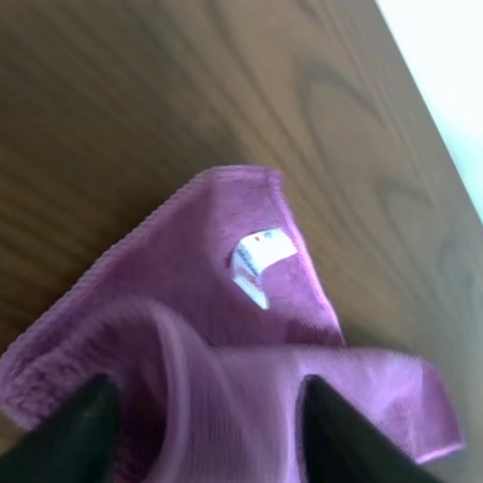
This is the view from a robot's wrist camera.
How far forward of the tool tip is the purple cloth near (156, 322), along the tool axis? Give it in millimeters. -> Approx. 28 millimeters.
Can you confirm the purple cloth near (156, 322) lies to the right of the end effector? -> no
